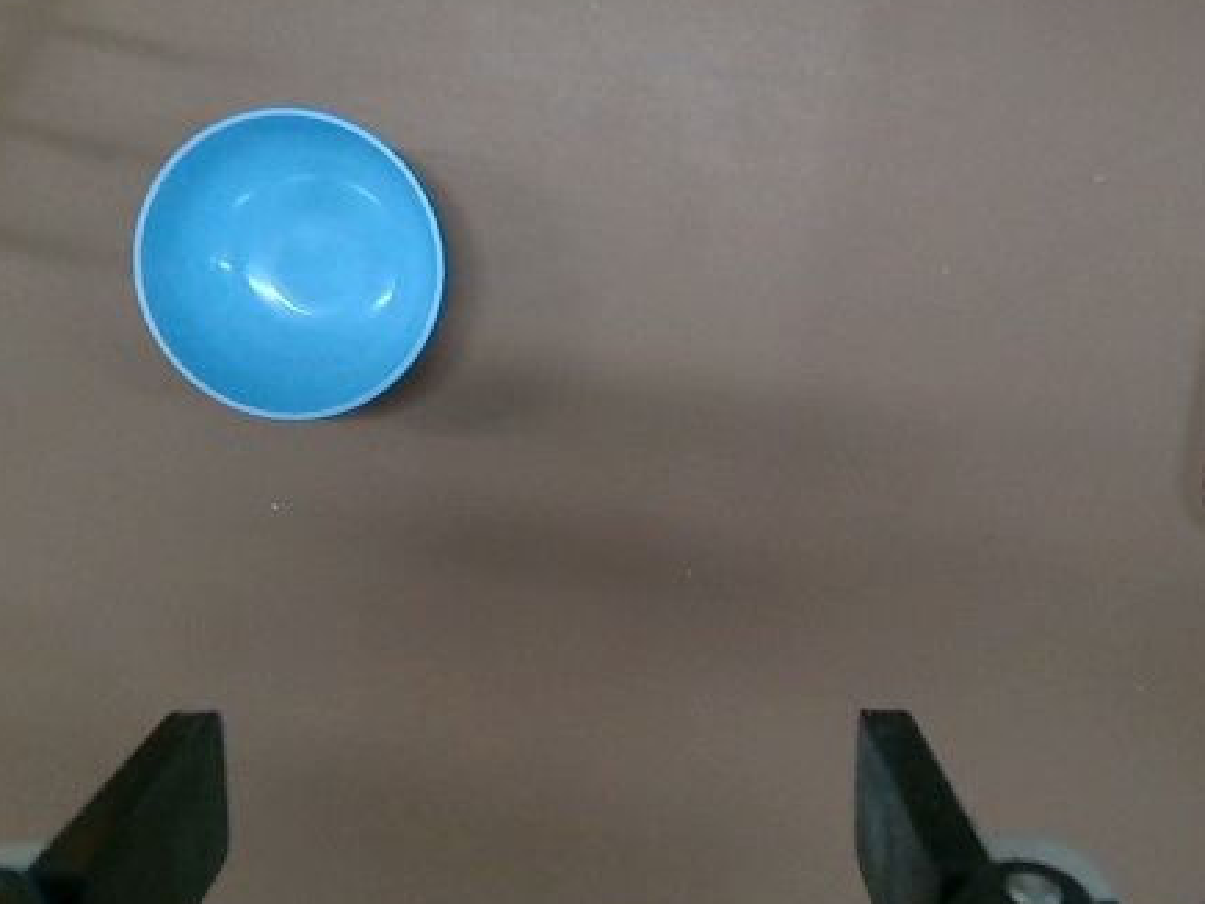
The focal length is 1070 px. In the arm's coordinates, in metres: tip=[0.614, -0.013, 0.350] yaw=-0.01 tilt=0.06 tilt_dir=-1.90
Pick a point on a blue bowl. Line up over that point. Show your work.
Blue bowl: pixel (286, 233)
Where the gripper would land: (603, 354)
Offset right in the picture ~ -0.146 m
Offset up in the picture ~ 0.063 m
Picture right, in the arm's axes = (cos(yaw), sin(yaw)) = (cos(-0.01), sin(-0.01)) = (1.000, -0.010)
Picture up, in the arm's axes = (-sin(yaw), cos(yaw)) = (0.010, 1.000)
Move = offset right * picture right + offset up * picture up = -0.146 * (1.000, -0.010) + 0.063 * (0.010, 1.000) = (-0.145, 0.064) m
Target = tip + move = (0.614, -0.013) + (-0.145, 0.064) = (0.469, 0.051) m
Distance to move = sqrt((-0.145)**2 + 0.064**2) = 0.158 m
Lined up before moving (within 0.02 m)? 0.158 >= 0.02, so no
